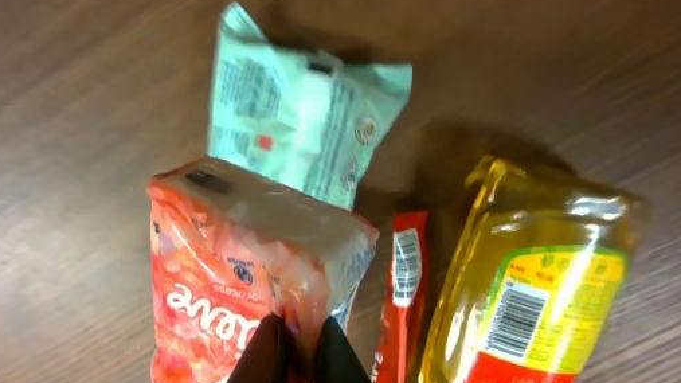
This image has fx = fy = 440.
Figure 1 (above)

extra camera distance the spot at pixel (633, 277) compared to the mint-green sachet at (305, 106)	5.0 cm
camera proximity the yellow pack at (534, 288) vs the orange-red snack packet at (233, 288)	The orange-red snack packet
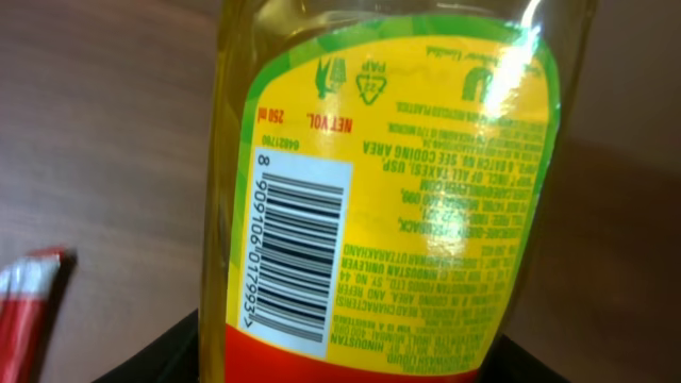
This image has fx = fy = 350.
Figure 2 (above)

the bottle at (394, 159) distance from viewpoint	5.4 cm
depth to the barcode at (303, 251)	5.6 cm
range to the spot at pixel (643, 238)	39.9 cm
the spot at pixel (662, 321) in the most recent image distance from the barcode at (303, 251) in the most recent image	48.1 cm
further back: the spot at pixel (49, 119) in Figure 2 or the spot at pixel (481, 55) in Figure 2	The spot at pixel (49, 119) in Figure 2
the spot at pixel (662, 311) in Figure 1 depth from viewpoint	22.4 cm
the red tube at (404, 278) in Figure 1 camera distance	20.1 cm
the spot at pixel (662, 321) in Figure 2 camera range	36.2 cm
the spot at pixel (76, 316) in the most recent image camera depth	23.4 cm
